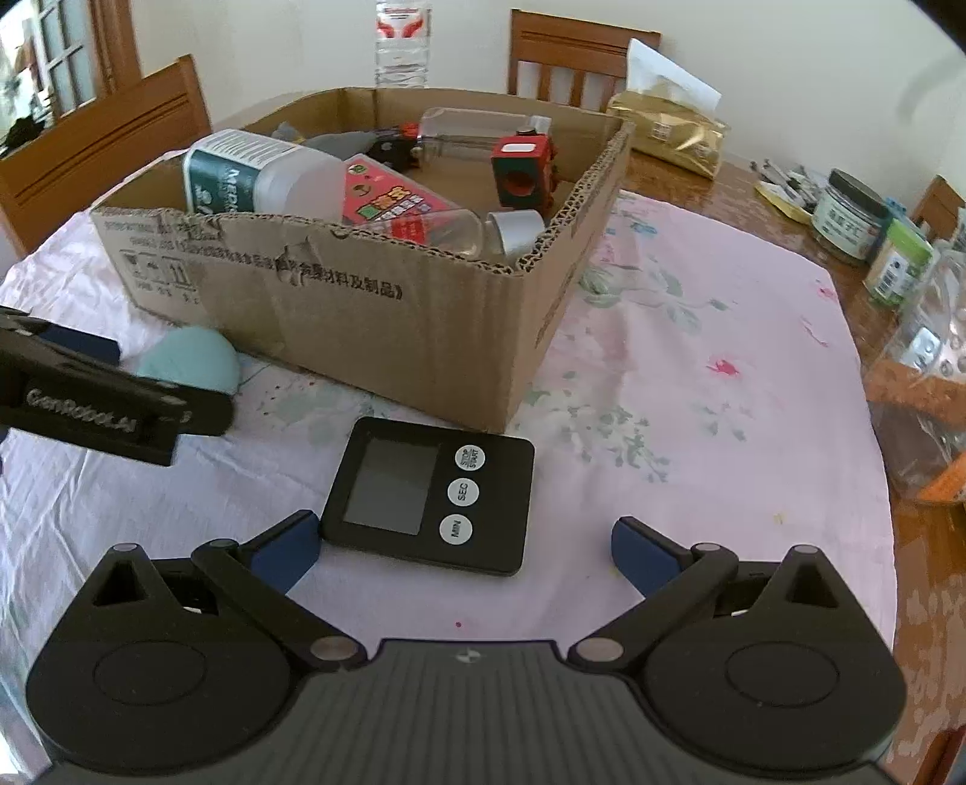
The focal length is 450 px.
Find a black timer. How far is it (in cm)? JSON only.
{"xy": [444, 497], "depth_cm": 15.1}
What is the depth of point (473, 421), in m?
0.165
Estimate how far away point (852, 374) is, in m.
0.207
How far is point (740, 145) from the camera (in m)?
0.905
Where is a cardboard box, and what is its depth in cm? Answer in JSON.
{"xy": [447, 336], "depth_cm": 13.6}
